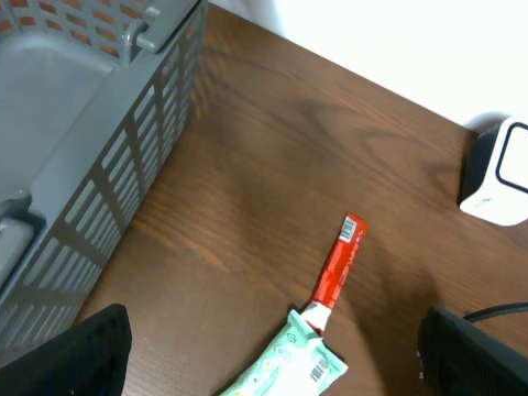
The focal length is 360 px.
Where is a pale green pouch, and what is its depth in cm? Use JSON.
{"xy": [297, 367], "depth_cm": 36.8}
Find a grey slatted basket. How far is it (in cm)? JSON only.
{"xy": [55, 88], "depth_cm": 42.0}
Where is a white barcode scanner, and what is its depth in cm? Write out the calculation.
Position in the image: (509, 160)
Opposite edges: (492, 223), (523, 122)
Span in the image = sqrt((523 - 492)^2 + (223 - 122)^2) = 106 px
True span ≈ 13.9 cm
Depth = focal length * true span / span in the image = 360 * 13.9 / 106 = 47.2 cm
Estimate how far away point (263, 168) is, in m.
0.464
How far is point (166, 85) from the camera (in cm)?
25.6
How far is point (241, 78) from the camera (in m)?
0.504
